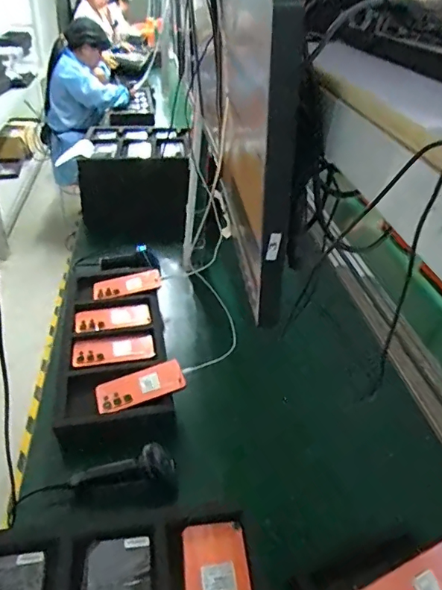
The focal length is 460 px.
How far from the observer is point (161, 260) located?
1.427 metres

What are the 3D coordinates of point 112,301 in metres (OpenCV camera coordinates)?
(-0.272, 0.016, 1.151)

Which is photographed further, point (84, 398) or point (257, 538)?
point (84, 398)

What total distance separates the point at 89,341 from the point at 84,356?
0.166 ft

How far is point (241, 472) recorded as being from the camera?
0.749 m

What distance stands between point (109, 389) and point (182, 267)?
577 mm

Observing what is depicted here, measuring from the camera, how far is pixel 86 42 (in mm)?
2043

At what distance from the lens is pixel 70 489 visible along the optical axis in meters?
0.771

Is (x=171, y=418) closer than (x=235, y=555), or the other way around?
(x=235, y=555)

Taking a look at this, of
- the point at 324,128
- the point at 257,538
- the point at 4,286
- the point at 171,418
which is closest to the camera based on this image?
the point at 324,128

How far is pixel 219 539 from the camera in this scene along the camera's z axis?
0.612 metres

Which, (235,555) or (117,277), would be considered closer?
(235,555)

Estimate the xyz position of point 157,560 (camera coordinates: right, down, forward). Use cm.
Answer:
(-8.0, 33.1, 59.6)

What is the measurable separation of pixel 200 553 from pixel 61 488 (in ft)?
0.962

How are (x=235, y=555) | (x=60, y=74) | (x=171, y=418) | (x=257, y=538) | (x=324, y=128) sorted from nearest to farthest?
(x=324, y=128) → (x=235, y=555) → (x=257, y=538) → (x=171, y=418) → (x=60, y=74)

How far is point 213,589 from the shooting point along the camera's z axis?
56.9 centimetres

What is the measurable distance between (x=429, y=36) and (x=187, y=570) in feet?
2.081

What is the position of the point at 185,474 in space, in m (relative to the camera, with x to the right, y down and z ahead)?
(-0.059, 0.290, 0.769)

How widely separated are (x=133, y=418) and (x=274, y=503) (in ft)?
0.973

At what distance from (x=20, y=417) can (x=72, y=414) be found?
5.994 ft

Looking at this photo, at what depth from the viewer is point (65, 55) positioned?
80.16 inches

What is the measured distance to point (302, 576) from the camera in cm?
66.2

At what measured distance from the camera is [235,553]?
60.0cm
